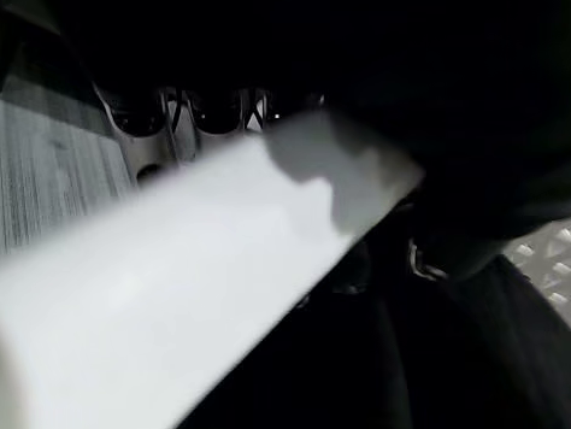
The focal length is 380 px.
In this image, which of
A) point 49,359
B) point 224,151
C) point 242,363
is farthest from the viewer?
point 242,363

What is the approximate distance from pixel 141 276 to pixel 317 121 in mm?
41

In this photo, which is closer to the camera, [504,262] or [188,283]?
[188,283]

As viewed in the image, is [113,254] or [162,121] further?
[162,121]

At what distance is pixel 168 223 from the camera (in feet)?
0.176

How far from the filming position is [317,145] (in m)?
0.068

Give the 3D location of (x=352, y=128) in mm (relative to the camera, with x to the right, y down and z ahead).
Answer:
(12, -15, 71)

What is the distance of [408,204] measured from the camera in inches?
3.30

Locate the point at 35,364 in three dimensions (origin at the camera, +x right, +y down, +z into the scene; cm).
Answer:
(-2.9, 1.8, 4.1)

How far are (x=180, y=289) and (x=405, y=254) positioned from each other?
6.1 cm

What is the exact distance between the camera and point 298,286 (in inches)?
2.38

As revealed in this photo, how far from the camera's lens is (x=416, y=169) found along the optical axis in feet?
0.248

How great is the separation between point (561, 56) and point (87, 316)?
0.067 m

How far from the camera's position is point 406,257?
0.309 feet

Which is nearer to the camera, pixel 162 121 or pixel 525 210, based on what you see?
pixel 525 210

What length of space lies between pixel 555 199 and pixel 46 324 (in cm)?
8.2

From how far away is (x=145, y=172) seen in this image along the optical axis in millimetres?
107

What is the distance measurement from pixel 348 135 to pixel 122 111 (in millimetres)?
58

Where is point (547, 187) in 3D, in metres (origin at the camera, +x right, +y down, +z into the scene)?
(0.044, -0.004, 0.068)

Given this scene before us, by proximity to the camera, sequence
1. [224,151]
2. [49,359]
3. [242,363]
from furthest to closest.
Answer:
1. [242,363]
2. [224,151]
3. [49,359]

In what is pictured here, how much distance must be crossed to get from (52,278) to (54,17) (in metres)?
0.051

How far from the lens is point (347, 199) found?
6.9cm

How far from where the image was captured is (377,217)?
7.1 cm
